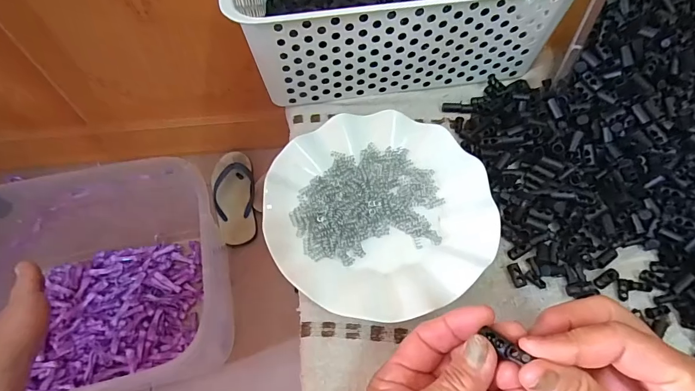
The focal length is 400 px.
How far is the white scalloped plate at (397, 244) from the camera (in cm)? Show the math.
Edges: (262, 218), (500, 220)
Physical size ≈ 19.9 cm
Size in the image = √((500 - 262)² + (220 - 218)²) = 238 px
Distance from the camera = focal length · physical size / size in the image = 400 · 19.9 / 238 = 33.4 cm
